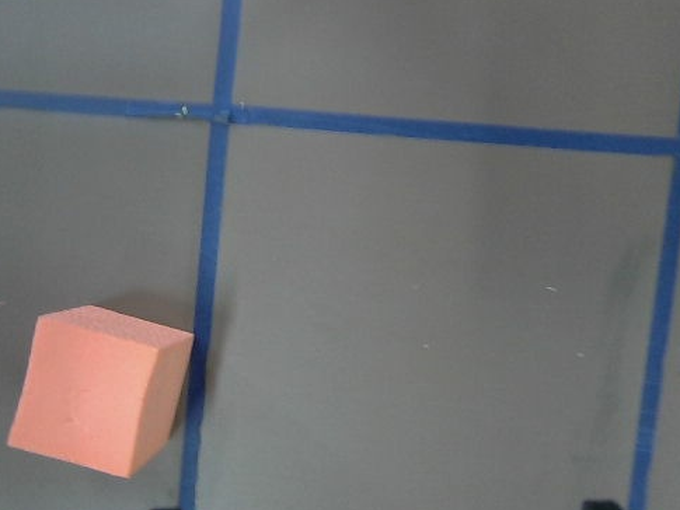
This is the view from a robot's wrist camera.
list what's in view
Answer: orange block, blue tape lines, grey surface
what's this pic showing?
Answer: An orange foam-like block sits on a scuffed grey surface marked out with a grid of blue tape.
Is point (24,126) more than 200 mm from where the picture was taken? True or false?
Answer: True.
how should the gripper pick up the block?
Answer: grip opposite side faces, gently in case it's soft
